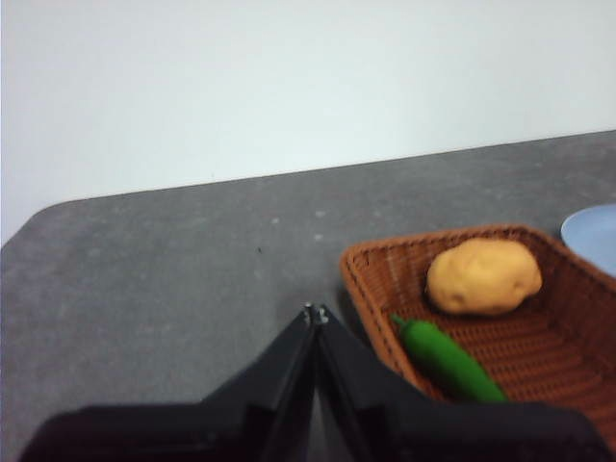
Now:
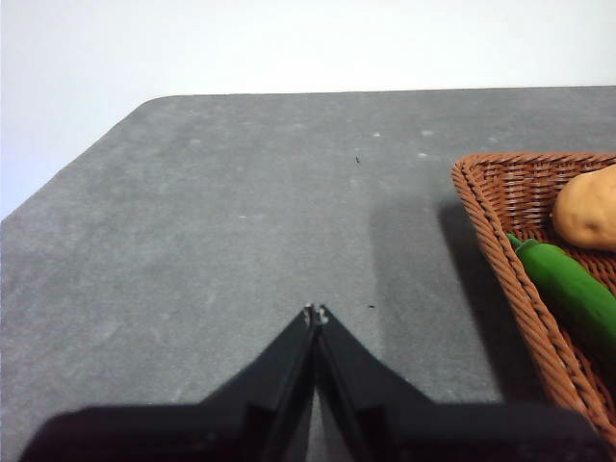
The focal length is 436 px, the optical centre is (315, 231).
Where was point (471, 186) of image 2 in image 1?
[354, 277]
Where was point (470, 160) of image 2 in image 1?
[352, 251]
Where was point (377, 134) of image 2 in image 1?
[276, 220]
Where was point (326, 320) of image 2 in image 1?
on the gripper
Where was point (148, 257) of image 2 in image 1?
[52, 394]
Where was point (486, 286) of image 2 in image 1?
hidden
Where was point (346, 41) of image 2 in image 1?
[237, 135]
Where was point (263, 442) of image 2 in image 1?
on the gripper
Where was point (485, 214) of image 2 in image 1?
[367, 304]
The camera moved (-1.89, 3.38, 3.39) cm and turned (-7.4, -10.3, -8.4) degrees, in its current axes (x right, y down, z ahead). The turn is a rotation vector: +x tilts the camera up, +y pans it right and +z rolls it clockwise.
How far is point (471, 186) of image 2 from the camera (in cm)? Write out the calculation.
Match in image 1: (354, 277)
Lens distortion: small
With the camera's turn undone = (354, 277) rotated by (7.4, 10.3, 8.4) degrees = (431, 232)
Disparity in y = 232 − 186 = 46 px
Pixels from centre = 232 − 231 = 1 px
Depth = (focal length × move down − pixels from centre × move ahead) ÷ disparity = (436 × 3.38 − 1 × 3.39) ÷ 46 = (1473.68 − 3.39) ÷ 46 = 1470.29 ÷ 46 = 32.0 cm
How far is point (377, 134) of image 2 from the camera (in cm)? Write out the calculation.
Match in image 1: (276, 220)
Lens distortion: small
With the camera's turn undone = (276, 220) rotated by (7.4, 10.3, 8.4) degrees = (361, 163)
Disparity in y = 163 − 134 = 29 px
Pixels from centre = 163 − 231 = -68 px
Depth = (focal length × move down − pixels from centre × move ahead) ÷ disparity = (436 × 3.38 − (-68) × 3.39) ÷ 29 = (1473.68 − (-230.52)) ÷ 29 = 1704.2 ÷ 29 = 58.8 cm
